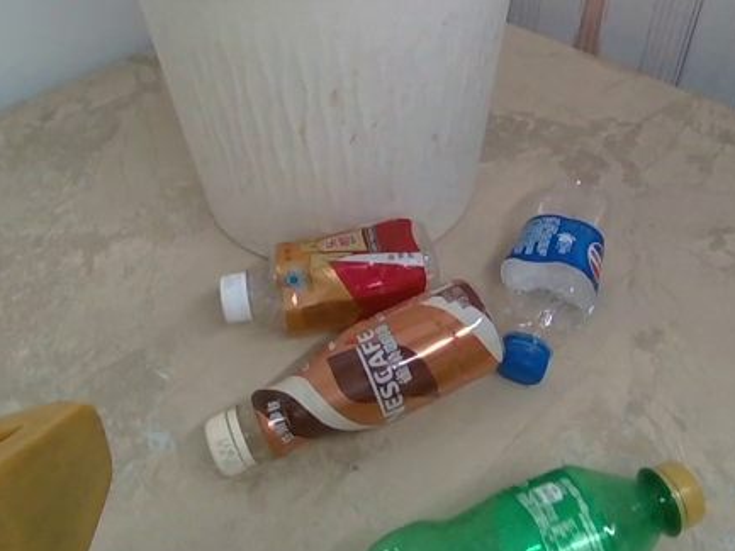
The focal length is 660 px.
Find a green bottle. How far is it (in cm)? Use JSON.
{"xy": [527, 534], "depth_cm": 28.0}
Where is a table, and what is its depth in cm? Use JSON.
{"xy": [43, 275], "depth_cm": 46.1}
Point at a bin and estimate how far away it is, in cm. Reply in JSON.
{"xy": [330, 68], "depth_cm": 35.4}
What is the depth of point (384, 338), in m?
0.359
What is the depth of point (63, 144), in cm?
57.6
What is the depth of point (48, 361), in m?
0.407
